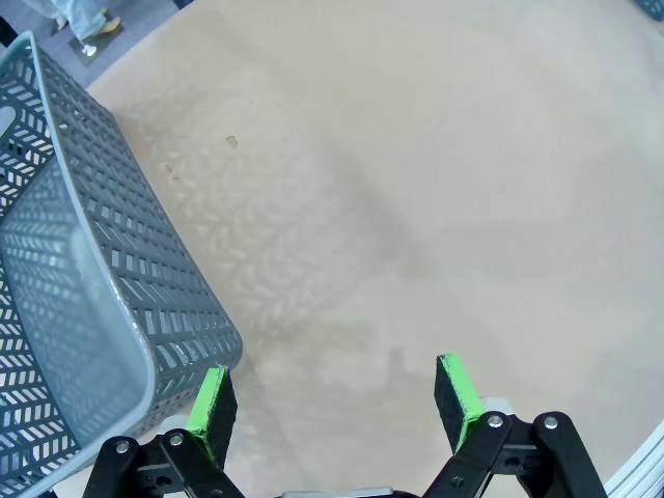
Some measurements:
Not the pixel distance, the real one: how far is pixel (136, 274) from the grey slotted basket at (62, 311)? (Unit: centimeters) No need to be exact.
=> about 19 cm
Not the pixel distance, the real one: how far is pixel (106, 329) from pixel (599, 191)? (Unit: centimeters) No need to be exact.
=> about 41 cm
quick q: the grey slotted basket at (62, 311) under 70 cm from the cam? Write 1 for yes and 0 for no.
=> 1
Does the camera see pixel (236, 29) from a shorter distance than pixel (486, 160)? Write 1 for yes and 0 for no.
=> 0
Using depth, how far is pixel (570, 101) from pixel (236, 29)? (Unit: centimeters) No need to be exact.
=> about 30 cm
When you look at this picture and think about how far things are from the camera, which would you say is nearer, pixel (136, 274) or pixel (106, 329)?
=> pixel (136, 274)
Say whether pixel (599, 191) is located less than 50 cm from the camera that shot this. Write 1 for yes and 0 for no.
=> 1
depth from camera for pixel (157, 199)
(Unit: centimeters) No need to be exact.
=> about 28 cm
